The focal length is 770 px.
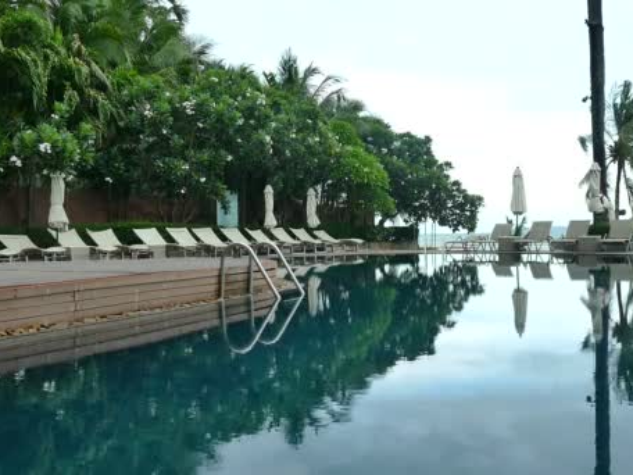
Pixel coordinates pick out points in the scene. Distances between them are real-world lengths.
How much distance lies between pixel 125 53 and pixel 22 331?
51.5 feet

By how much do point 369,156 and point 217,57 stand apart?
9.18 metres

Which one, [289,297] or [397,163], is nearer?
[289,297]

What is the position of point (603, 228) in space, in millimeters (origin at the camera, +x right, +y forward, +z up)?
(7812, 20876, 246)

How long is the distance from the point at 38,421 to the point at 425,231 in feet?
85.0

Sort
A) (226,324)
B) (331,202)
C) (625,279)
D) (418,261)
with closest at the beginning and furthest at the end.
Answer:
(226,324)
(625,279)
(418,261)
(331,202)

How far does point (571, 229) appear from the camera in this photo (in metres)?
21.2

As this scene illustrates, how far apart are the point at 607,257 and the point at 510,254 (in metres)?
3.11

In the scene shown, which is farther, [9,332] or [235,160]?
[235,160]

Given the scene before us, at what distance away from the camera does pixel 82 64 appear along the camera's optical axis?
56.2 feet

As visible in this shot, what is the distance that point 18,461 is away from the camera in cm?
316

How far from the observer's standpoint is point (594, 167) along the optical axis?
20.4m

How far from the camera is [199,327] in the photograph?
23.1 feet

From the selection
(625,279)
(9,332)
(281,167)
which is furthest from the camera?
(281,167)

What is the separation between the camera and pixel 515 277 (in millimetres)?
13134

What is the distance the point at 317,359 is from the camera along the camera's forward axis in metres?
5.52

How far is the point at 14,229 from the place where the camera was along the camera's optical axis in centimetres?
1574

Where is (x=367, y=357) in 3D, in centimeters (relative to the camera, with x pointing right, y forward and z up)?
(37, 557, -87)

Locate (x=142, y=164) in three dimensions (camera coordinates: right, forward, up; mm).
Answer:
(-4298, 19088, 1798)

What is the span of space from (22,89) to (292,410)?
14.4 meters

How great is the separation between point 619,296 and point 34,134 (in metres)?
11.1

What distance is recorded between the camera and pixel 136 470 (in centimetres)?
308

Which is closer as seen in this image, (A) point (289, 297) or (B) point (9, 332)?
(B) point (9, 332)
